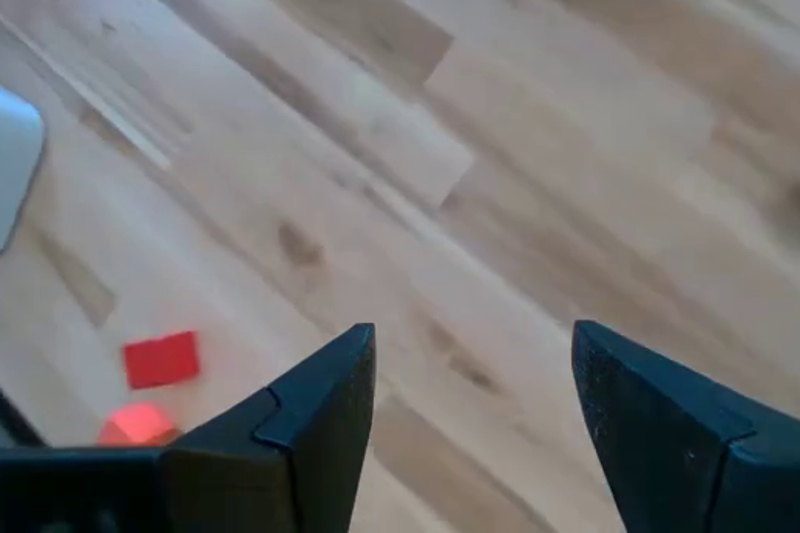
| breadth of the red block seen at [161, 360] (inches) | 1 |
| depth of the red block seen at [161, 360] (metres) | 0.33 |
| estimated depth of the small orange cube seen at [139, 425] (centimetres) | 32 |
